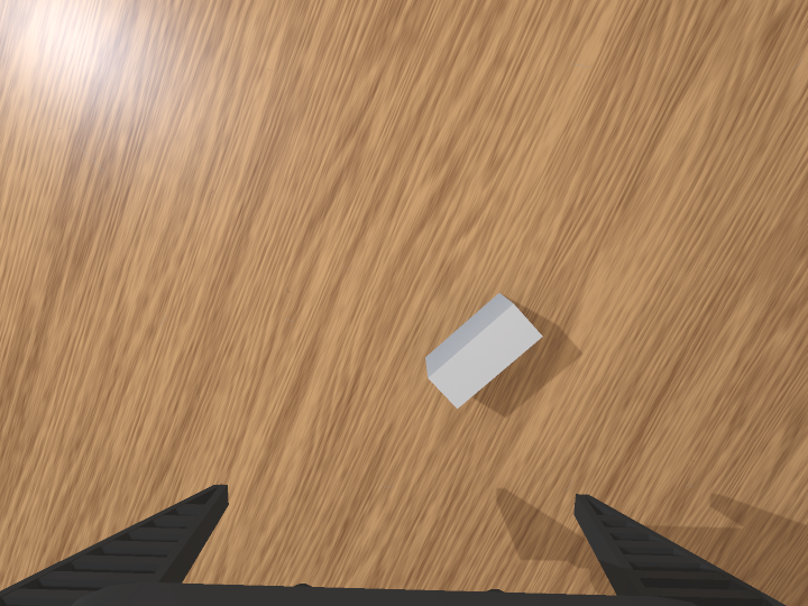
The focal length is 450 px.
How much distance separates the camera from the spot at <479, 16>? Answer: It's 218 mm away.
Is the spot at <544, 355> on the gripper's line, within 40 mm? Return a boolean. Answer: False
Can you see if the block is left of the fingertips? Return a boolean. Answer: False
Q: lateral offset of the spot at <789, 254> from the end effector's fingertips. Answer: Something like 203 mm to the right.
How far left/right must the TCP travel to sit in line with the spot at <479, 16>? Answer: 36 mm to the right.
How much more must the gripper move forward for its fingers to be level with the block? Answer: 84 mm from the fingertips.
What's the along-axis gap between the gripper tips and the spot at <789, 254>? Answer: Looks like 118 mm.
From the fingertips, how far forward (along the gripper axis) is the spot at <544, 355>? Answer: Approx. 117 mm.
